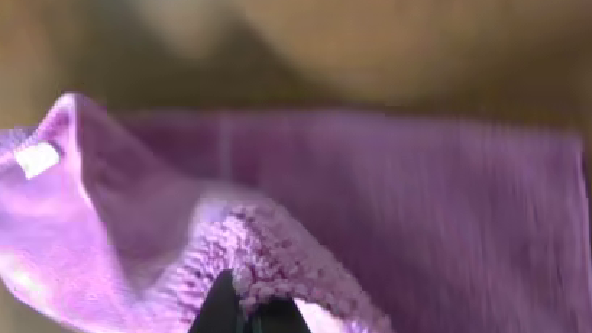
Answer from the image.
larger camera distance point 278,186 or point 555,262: point 278,186
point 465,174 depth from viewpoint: 17.4 cm
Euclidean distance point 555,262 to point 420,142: 5.8 cm
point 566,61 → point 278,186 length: 12.1 cm
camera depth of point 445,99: 17.9 cm
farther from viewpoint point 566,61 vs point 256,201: point 256,201
